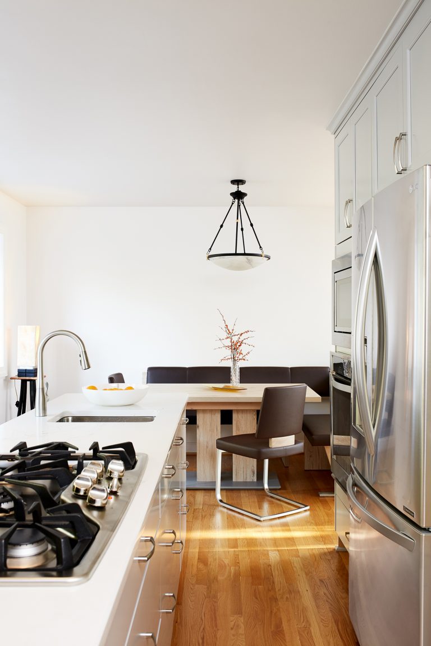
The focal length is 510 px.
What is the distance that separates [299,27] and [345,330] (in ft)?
4.87

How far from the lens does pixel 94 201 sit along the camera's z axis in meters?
5.67

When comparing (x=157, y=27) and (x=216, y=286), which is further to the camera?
(x=216, y=286)

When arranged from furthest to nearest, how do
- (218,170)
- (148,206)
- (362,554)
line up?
1. (148,206)
2. (218,170)
3. (362,554)

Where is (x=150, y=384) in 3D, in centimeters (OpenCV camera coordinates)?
(-60, 57, 479)

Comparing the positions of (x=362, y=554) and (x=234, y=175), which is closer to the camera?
(x=362, y=554)

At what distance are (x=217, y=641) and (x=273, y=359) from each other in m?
4.03

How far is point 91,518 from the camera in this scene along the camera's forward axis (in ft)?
3.29

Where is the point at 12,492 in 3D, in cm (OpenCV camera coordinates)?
(-40, 33, 101)

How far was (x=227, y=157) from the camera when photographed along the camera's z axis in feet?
13.5

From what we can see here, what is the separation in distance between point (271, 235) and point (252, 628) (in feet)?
14.5

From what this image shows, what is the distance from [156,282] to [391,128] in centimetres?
407

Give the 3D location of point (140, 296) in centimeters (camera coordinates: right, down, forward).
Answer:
(-88, -31, 597)

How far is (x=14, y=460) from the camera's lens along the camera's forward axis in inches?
56.2

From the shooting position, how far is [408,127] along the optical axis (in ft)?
6.39

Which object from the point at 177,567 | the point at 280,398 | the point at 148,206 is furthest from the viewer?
the point at 148,206

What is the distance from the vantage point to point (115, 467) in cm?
124

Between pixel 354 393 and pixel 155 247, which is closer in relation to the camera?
pixel 354 393

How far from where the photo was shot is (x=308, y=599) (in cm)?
240

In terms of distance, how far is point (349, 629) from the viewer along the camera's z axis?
84.5 inches

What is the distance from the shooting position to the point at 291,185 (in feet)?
16.3

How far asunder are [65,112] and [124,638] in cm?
308

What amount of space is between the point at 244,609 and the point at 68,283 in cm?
448
